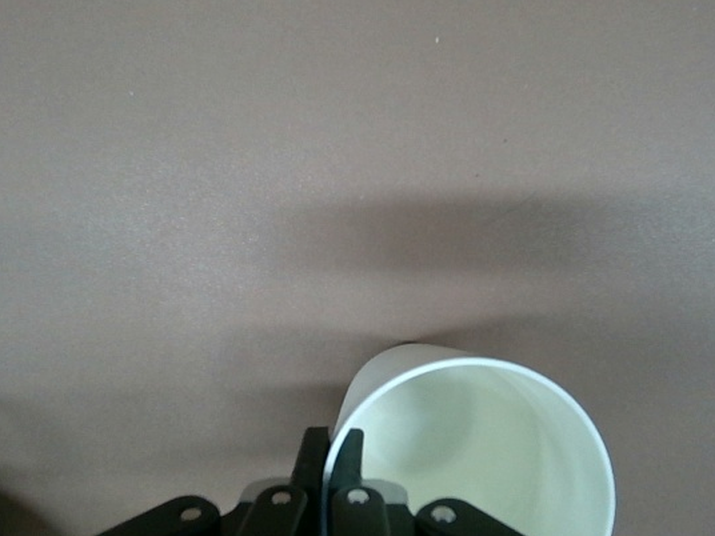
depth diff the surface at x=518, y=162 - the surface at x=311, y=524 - 8 cm.
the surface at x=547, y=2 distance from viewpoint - 20 cm.
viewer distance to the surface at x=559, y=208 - 21 cm.
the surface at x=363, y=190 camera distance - 21 cm.
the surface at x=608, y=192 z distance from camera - 20 cm.
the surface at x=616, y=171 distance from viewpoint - 20 cm.
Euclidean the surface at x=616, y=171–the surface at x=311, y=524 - 17 cm.
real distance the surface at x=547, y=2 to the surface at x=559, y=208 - 8 cm.
